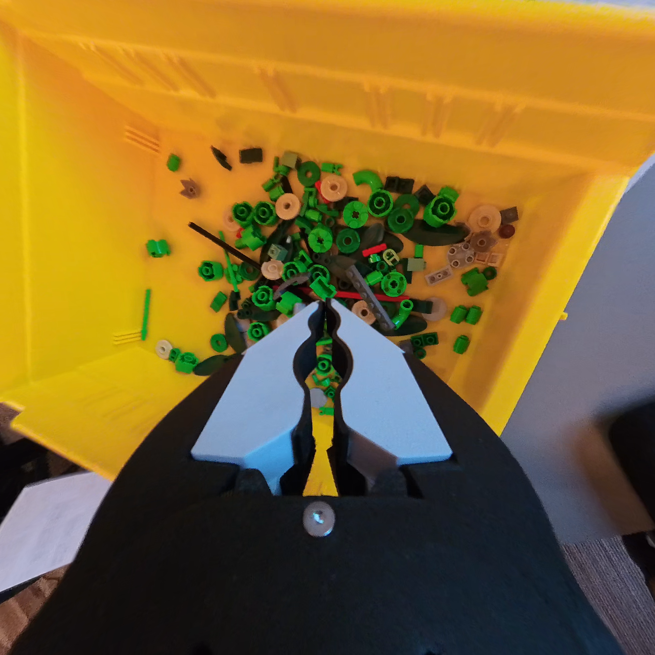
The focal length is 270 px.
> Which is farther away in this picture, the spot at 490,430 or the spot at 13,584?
the spot at 13,584
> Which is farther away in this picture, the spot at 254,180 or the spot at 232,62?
the spot at 254,180
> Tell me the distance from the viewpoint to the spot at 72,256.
7.3 inches
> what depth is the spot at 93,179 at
7.2 inches
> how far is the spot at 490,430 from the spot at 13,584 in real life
51.3 inches
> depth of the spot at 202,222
8.4 inches
